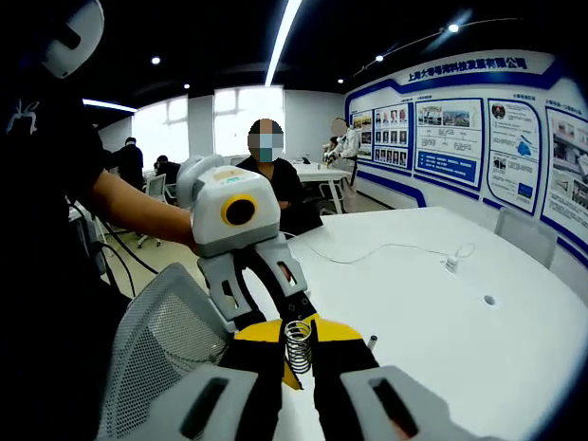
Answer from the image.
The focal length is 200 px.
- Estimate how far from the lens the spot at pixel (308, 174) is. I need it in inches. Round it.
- 87 inches
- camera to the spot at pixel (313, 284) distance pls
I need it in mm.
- 457 millimeters
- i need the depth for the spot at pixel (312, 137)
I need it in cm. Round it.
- 454 centimeters
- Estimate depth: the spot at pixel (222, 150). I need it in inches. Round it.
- 167 inches
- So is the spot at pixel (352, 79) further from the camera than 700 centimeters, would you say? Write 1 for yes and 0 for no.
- 0
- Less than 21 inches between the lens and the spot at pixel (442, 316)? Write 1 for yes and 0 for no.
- 1
